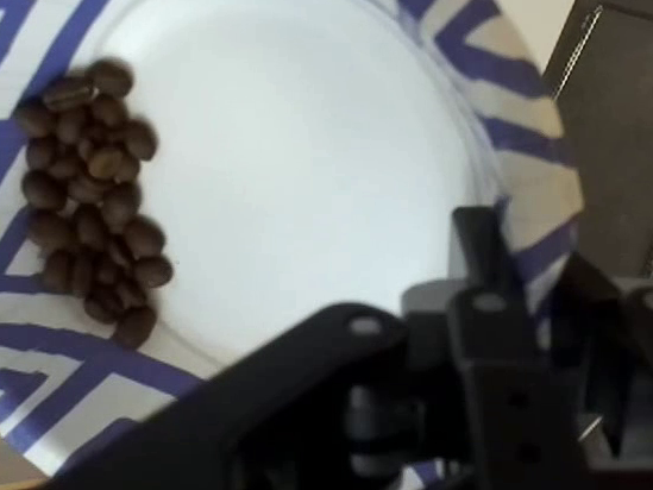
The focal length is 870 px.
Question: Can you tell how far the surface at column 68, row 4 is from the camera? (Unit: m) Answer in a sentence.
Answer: Looking through the camera, the surface at column 68, row 4 is about 0.189 metres away.

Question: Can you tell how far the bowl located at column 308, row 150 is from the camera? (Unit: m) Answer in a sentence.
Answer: Looking through the camera, the bowl located at column 308, row 150 is about 0.202 metres away.

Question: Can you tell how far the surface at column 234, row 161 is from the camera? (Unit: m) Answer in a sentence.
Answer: Looking through the camera, the surface at column 234, row 161 is about 0.210 metres away.

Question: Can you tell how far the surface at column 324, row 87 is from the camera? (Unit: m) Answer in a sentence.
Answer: Looking through the camera, the surface at column 324, row 87 is about 0.193 metres away.

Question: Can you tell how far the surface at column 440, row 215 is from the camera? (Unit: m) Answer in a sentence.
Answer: Looking through the camera, the surface at column 440, row 215 is about 0.188 metres away.

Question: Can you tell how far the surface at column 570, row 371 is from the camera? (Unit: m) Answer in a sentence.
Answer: Looking through the camera, the surface at column 570, row 371 is about 0.129 metres away.

